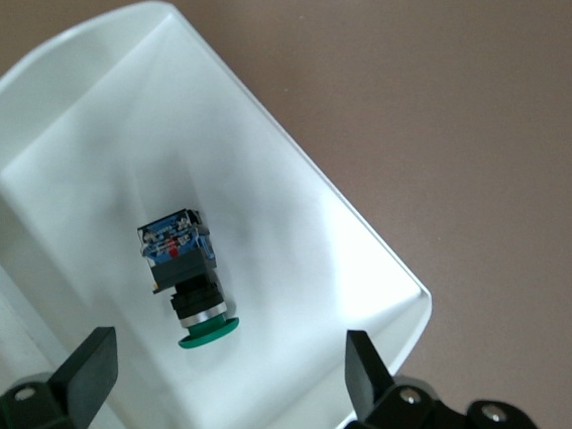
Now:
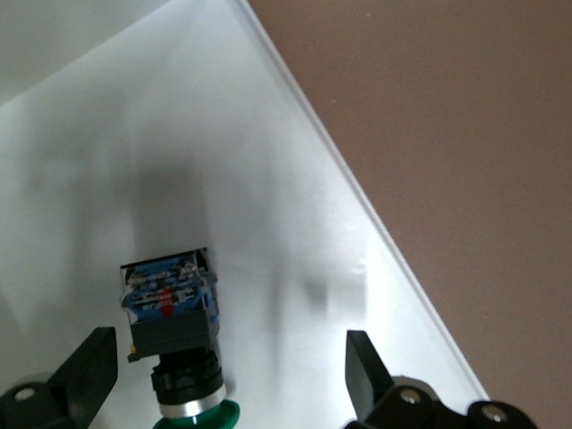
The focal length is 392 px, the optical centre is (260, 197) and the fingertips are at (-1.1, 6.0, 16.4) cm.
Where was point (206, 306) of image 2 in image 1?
[200, 246]
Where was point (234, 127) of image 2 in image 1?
[203, 121]
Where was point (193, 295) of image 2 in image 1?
[189, 239]
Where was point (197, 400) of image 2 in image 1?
[205, 310]
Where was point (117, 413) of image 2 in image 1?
[151, 334]
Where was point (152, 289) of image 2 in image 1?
[161, 240]
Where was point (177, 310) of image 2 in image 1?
[180, 251]
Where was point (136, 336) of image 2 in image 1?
[156, 274]
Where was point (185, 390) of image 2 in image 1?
[195, 304]
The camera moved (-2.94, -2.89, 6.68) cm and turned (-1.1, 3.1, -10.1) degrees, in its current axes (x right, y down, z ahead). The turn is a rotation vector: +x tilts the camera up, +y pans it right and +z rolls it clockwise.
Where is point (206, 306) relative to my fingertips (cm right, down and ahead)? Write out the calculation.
Same point in image 1: (200, 246)
Lens distortion: small
With the camera's turn undone = (200, 246) rotated by (1.1, -3.1, 10.1) degrees = (171, 226)
Shift in y = 226 - 306 = -80 px
Pixels from centre = 226 - 197 = 29 px
Depth = (focal length × move down - pixels from centre × move ahead) / shift = (392 × (-2.89) - 29 × 6.68) / (-80) = (-1132.88 - 193.72) / (-80) = -1326.6 / (-80) = 16.6 cm
Right of the camera = (x - centre x) × depth / focal length = (206 - 260) × 16.6 / 392 = -2.3 cm
Down from the camera = (y - centre y) × depth / focal length = (306 - 197) × 16.6 / 392 = 4.6 cm
Offset = (right, down, depth) - fingertips = (-2.3, 4.6, 16.6) - (-1.1, 6.0, 16.4) = (-1.2, -1.4, 0.2) cm
Between the fingers? maybe
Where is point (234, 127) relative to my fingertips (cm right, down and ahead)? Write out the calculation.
Same point in image 1: (203, 121)
Lens distortion: small
With the camera's turn undone = (203, 121) rotated by (1.1, -3.1, 10.1) degrees = (196, 102)
Shift in x = 196 - 234 = -38 px
Pixels from centre = 196 - 260 = -64 px
Depth = (focal length × move right - pixels from centre × move ahead) / shift = (392 × (-2.94) - (-64) × 6.68) / (-38) = (-1152.48 - (-427.52)) / (-38) = -724.96 / (-38) = 19.1 cm
Right of the camera = (x - centre x) × depth / focal length = (234 - 260) × 19.1 / 392 = -1.3 cm
Down from the camera = (y - centre y) × depth / focal length = (127 - 197) × 19.1 / 392 = -3.4 cm
Offset = (right, down, depth) - fingertips = (-1.3, -3.4, 19.1) - (-1.1, 6.0, 16.4) = (-0.2, -9.4, 2.7) cm
Between the fingers? no
